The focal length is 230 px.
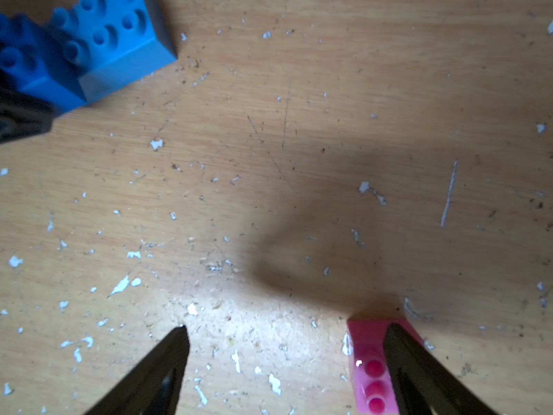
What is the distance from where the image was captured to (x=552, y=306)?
11.3 cm

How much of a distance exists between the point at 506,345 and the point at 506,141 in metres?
0.095

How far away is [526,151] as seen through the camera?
0.367 feet

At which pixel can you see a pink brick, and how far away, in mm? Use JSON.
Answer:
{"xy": [366, 345], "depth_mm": 105}

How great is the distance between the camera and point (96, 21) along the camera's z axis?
113 millimetres

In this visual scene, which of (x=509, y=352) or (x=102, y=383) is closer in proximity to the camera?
(x=509, y=352)

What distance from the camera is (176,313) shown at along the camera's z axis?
0.448 ft

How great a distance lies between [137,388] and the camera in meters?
0.067

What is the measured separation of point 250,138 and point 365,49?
7.3 centimetres

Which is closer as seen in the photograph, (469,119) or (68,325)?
(469,119)

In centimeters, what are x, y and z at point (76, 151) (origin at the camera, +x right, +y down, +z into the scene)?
(-12.0, -3.1, 14.0)

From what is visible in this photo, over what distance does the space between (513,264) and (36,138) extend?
27.4cm

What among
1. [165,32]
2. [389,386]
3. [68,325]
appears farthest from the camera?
[68,325]

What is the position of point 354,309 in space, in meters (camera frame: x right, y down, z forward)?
(0.042, 0.051, 0.125)

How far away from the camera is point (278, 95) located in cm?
12.5

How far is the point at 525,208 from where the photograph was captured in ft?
0.371

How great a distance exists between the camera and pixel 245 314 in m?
0.132

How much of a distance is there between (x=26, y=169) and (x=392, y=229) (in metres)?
0.218
